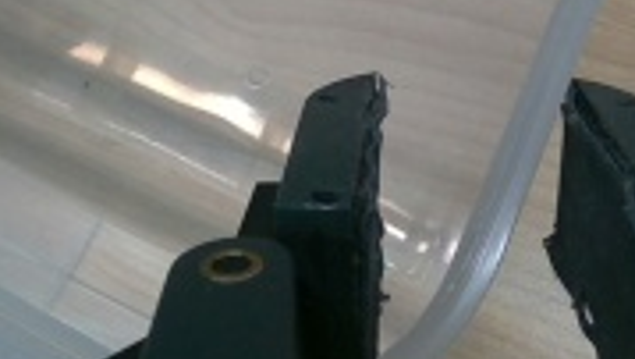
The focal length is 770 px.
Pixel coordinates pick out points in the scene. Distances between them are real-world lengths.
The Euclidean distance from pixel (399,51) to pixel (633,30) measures 6.4 cm.
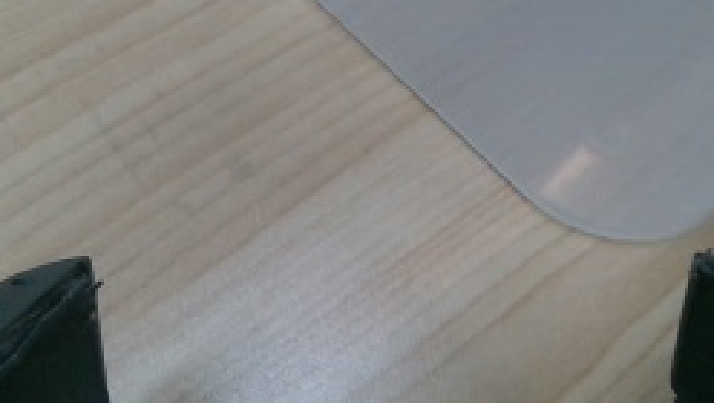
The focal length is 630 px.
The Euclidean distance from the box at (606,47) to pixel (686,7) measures 2.8 cm.
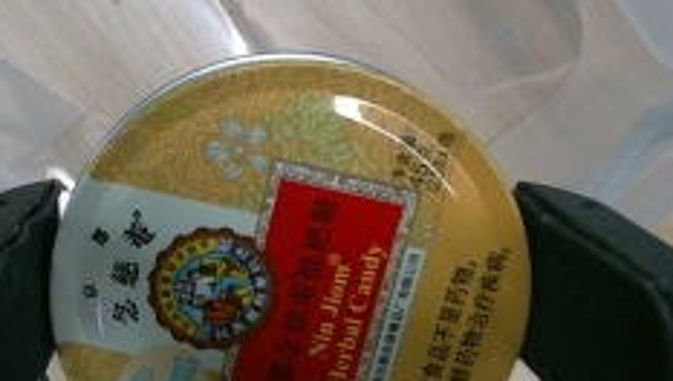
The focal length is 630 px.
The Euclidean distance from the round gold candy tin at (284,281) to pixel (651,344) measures 4.2 cm.
